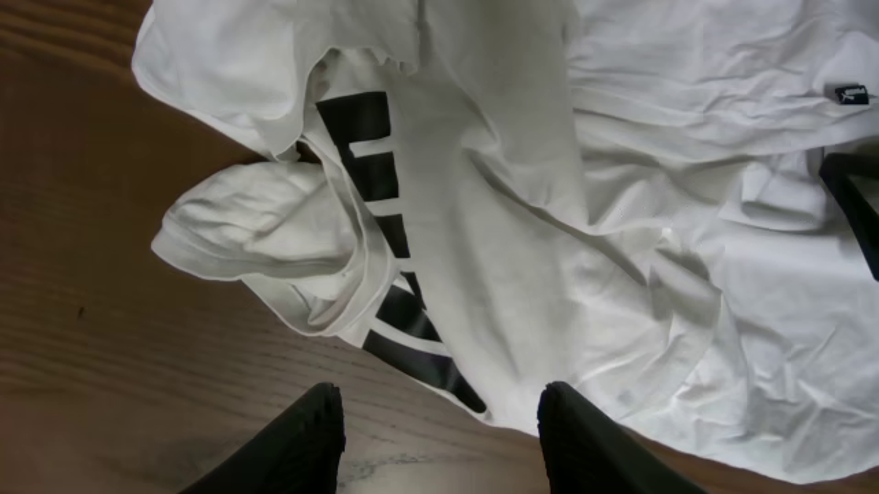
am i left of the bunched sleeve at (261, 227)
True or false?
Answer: False.
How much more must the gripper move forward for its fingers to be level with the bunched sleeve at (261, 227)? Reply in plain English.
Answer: The bunched sleeve at (261, 227) is 15.1 cm ahead.
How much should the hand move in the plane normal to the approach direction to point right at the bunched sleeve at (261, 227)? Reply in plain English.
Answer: It's 9.8 cm left and 2.4 cm down.
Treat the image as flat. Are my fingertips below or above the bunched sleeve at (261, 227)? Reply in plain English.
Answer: In the image, the fingertips are below the bunched sleeve at (261, 227).
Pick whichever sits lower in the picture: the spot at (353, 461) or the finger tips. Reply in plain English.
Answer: The spot at (353, 461) is lower in the picture.
